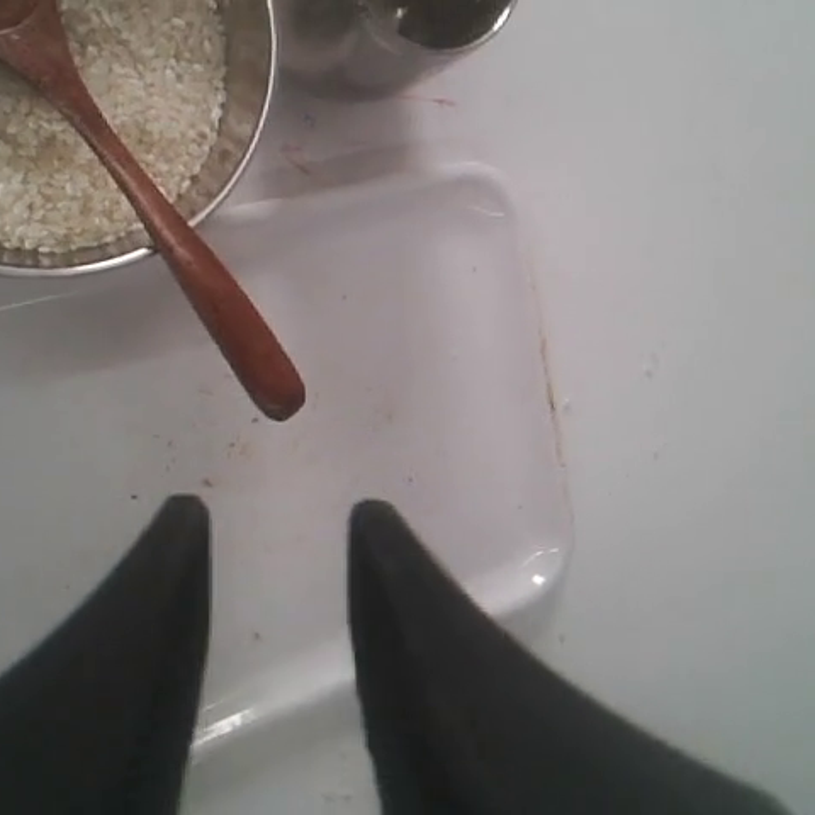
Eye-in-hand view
Looking at the wrist feed, should the fingers be moved up or down to point at the steel cup near (355, 56)?
Answer: Shift up, then it points at the steel cup near (355, 56).
I need to center on the steel cup near (355, 56). Shift left or right?
Answer: right
Closer to the TCP: the steel bowl near (240, 143) or the white plastic tray near (440, 427)?
Answer: The steel bowl is the closer one.
Along the approach vector, what's the offset from the TCP to the steel cup near (355, 56), in meters? Roughly is fine.
Answer: Looks like 0.20 meters.
